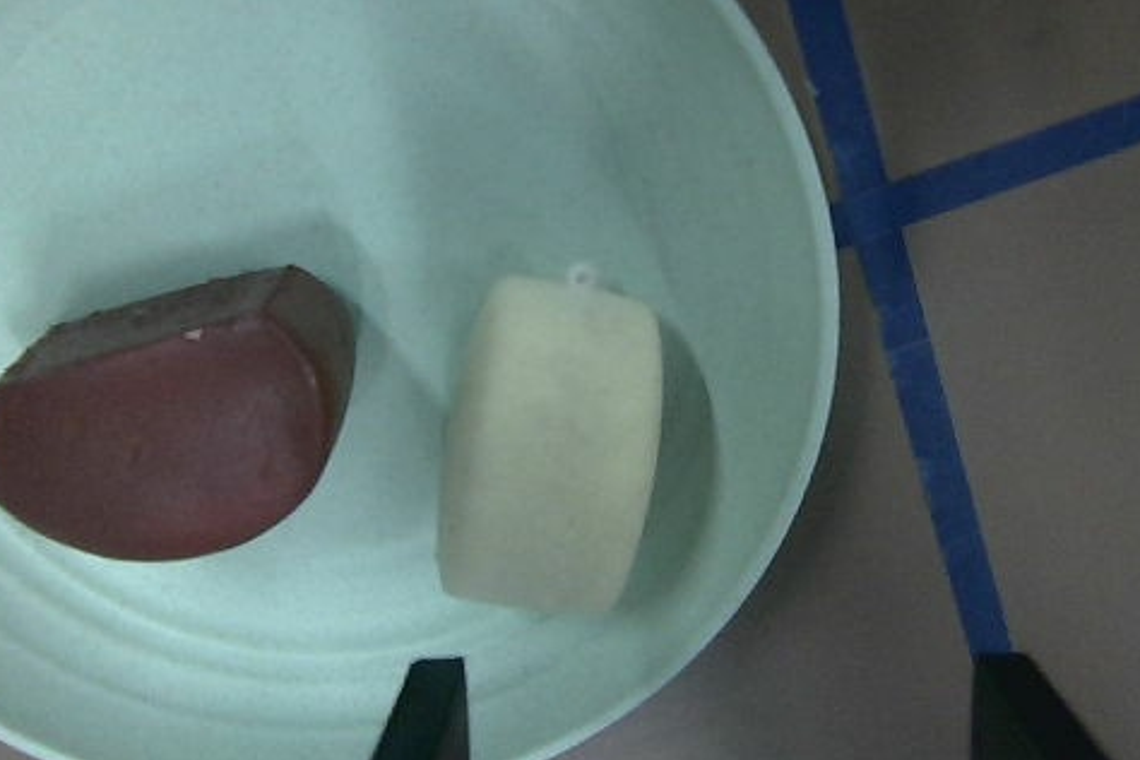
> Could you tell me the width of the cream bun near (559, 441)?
0.039 metres or so.
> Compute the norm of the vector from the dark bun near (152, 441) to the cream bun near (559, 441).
It comes to 0.070 metres.
